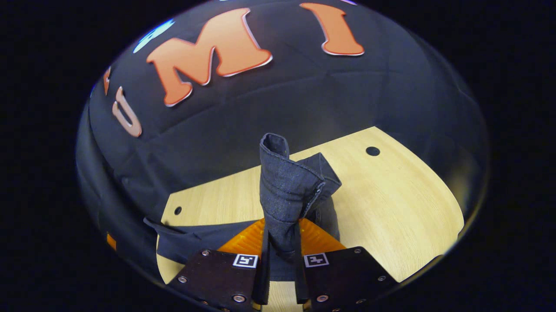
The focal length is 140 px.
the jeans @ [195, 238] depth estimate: 311 mm
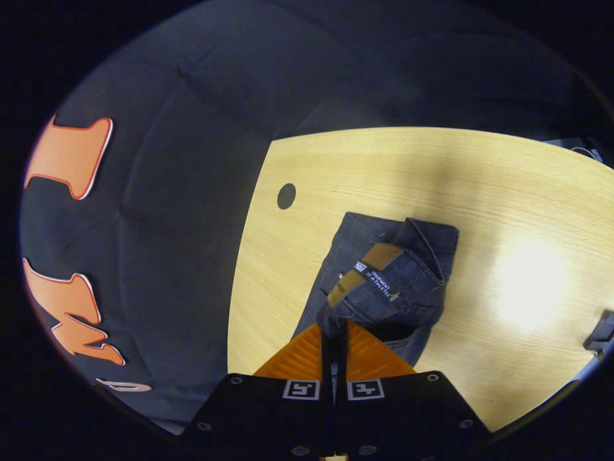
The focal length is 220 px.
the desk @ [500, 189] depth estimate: 152 mm
